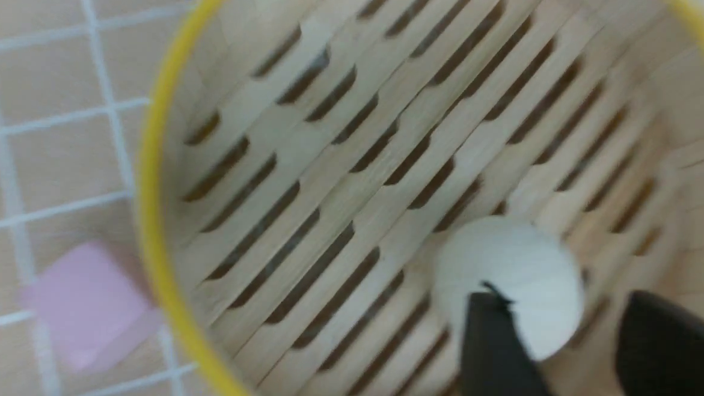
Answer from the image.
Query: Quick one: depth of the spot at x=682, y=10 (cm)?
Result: 20.7 cm
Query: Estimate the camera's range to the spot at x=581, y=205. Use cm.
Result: 22.8 cm
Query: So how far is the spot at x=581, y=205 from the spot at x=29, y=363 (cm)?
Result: 23.9 cm
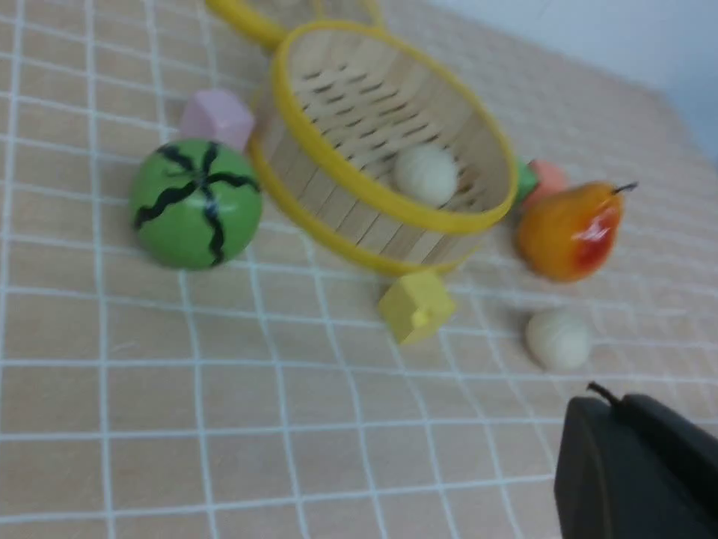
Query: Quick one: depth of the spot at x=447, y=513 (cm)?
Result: 39.7 cm
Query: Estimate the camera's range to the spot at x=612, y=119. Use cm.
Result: 98.2 cm
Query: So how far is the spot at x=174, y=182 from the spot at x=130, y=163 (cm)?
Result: 9.8 cm
